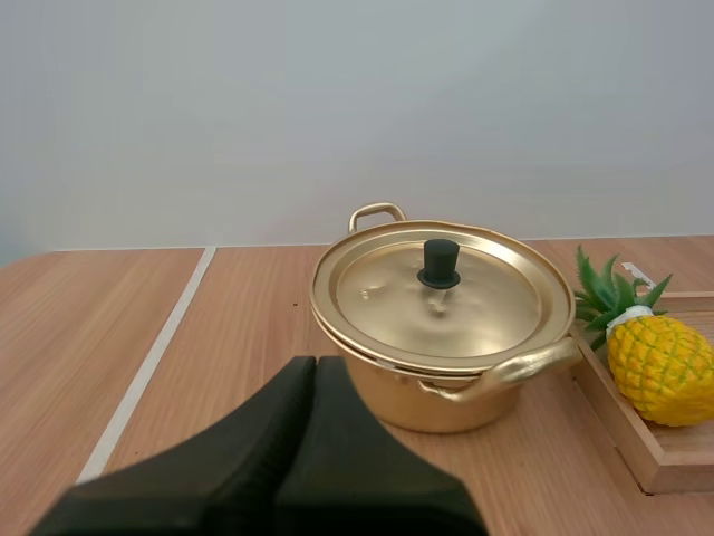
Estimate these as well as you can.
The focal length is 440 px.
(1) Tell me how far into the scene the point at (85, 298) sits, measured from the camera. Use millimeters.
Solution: Estimated at 404 mm.
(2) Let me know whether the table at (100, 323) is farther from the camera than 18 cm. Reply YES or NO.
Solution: YES
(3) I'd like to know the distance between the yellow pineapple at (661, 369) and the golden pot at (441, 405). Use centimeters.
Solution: Roughly 12.5 cm in a straight line.
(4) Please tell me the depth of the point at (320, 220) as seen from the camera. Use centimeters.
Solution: 48.3 cm from the camera.
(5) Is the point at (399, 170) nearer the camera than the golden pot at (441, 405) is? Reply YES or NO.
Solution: NO
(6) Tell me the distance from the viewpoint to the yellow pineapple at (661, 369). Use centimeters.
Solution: It's about 24.2 cm away.
